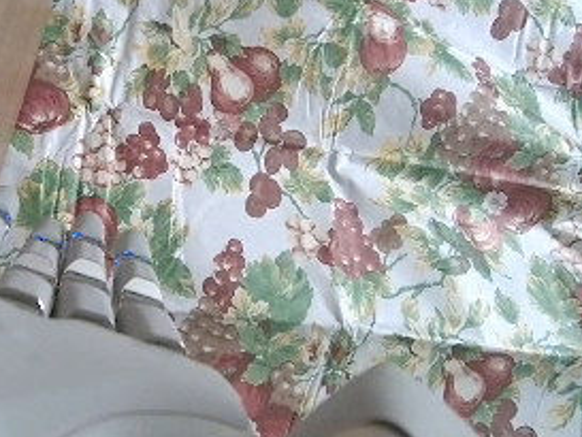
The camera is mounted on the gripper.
Taking depth into account, point (333, 273) and point (224, 30) are 28.3 cm apart.
Taking depth into account, point (267, 318) and point (553, 156) are 40.5 cm apart.
Taking depth into account, point (201, 254) and point (267, 376) are 14.0 cm apart.
